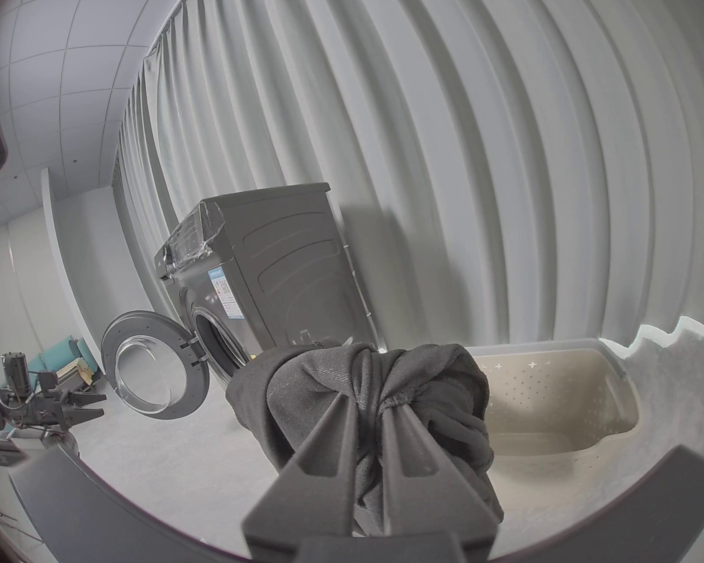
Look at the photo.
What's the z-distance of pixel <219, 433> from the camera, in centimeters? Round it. 89
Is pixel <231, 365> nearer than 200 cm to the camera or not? Yes
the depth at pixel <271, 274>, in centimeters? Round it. 47
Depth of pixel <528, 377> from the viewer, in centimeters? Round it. 42
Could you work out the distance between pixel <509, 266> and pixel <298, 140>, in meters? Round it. 0.96
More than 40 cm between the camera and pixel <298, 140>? Yes
